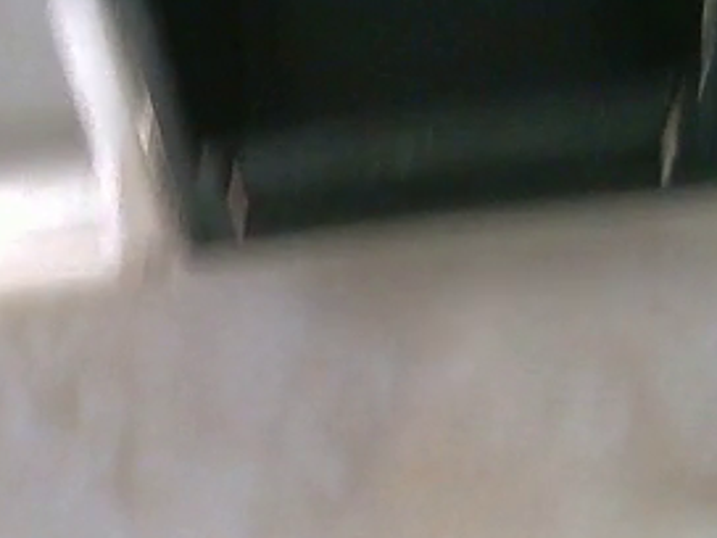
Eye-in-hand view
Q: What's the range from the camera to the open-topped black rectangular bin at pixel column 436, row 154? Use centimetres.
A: 21.8 cm.
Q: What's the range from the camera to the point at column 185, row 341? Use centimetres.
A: 25.8 cm.
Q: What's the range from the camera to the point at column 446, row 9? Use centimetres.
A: 26.8 cm.
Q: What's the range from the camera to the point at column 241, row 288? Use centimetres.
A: 25.9 cm.
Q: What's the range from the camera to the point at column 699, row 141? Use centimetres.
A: 21.3 cm.
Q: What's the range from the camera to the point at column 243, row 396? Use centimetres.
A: 25.2 cm.
